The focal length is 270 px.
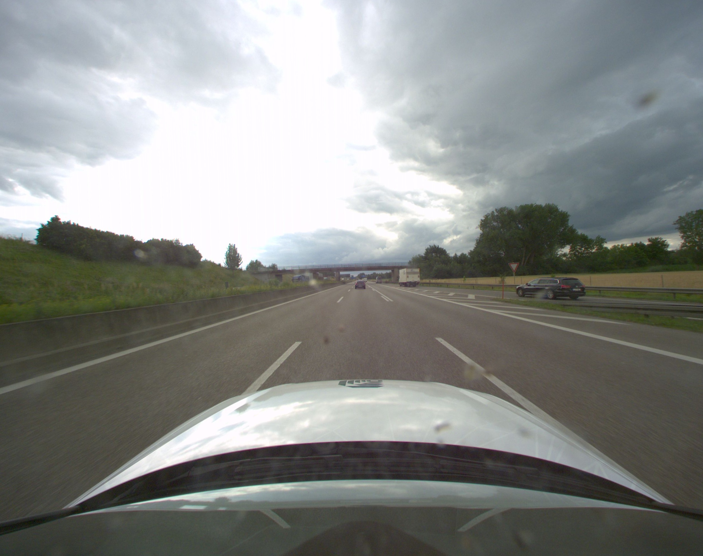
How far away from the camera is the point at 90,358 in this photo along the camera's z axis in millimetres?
5783

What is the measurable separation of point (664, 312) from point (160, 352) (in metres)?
14.0

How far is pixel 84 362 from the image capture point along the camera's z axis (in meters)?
5.46

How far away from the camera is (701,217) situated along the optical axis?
247 ft

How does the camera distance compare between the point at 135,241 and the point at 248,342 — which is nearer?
the point at 248,342

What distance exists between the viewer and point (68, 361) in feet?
17.8

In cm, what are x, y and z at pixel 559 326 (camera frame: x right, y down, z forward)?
(617, 143, 784)

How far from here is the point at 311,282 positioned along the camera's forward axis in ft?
128

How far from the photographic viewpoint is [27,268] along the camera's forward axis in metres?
31.2

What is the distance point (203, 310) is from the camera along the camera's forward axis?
33.6 feet

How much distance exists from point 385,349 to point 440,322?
163 inches

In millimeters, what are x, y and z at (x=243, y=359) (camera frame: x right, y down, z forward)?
(-2149, 1591, 5392)

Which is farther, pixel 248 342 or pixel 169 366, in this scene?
pixel 248 342

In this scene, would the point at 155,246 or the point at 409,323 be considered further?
the point at 155,246

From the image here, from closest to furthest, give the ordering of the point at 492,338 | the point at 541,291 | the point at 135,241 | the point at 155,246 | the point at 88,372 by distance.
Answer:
the point at 88,372 → the point at 492,338 → the point at 541,291 → the point at 135,241 → the point at 155,246

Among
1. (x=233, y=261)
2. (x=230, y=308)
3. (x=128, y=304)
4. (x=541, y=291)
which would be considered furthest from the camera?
(x=233, y=261)

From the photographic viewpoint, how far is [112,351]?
6290mm

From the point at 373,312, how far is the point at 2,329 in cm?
1032

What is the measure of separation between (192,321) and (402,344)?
24.3 feet

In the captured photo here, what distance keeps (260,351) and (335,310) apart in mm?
7823

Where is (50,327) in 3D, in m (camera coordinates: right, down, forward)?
(-5.76, 0.94, 5.28)

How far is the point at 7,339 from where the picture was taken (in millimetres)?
4624

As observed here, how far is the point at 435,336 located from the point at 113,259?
192 feet
